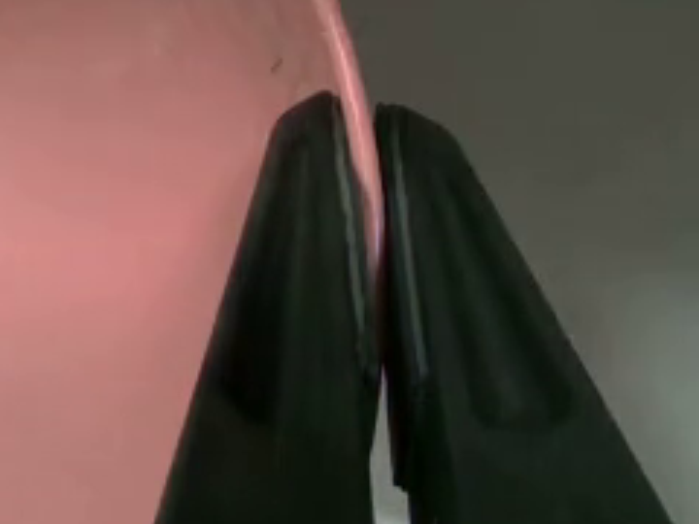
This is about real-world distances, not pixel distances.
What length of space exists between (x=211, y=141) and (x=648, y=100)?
0.170 m

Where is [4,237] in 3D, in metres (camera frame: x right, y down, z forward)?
(-0.062, -0.004, 0.167)

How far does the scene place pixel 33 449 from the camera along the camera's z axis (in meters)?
0.160

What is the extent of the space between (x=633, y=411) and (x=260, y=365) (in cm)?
16.7

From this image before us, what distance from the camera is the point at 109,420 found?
0.507 feet

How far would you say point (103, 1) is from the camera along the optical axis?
149 mm

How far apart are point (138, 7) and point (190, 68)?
14 millimetres

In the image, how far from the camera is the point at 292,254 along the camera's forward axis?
9.3cm

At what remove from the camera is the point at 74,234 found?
0.161 meters

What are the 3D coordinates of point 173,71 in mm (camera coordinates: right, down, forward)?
(-28, -30, 146)

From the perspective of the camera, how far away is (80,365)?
0.521ft

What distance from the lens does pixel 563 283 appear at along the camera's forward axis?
0.809ft

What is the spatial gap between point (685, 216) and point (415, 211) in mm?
180

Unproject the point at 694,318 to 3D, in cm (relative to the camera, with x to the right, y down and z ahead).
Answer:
(8.4, 1.3, 24.1)

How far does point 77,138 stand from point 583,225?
0.475 ft

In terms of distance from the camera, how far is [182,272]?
149 mm

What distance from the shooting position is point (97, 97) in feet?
0.509
